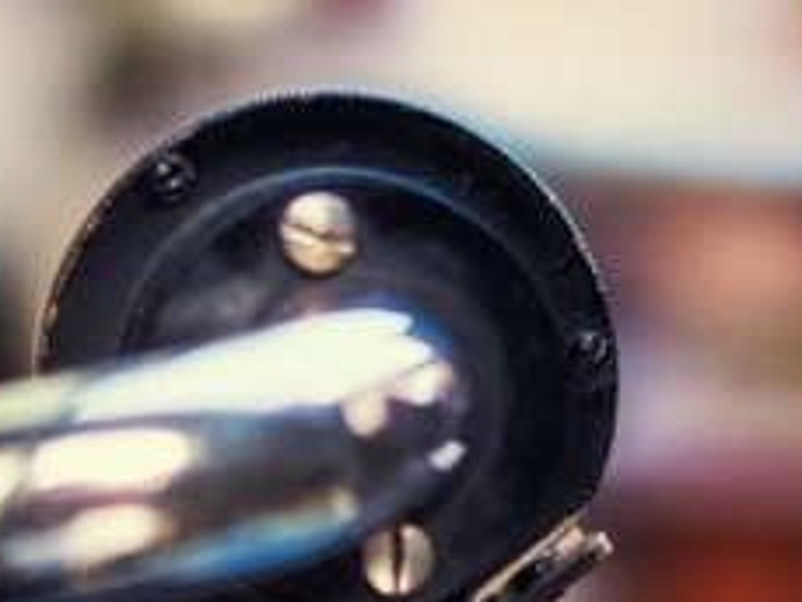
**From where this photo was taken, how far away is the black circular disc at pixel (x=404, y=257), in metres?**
about 0.389 m

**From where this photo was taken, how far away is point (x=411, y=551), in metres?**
about 0.393 m

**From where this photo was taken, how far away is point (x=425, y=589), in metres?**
about 0.395 m

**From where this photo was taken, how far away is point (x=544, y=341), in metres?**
about 0.394 m

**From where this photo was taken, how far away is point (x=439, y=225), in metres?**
about 0.390 m

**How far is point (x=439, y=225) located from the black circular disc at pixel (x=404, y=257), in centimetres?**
about 0.5 cm

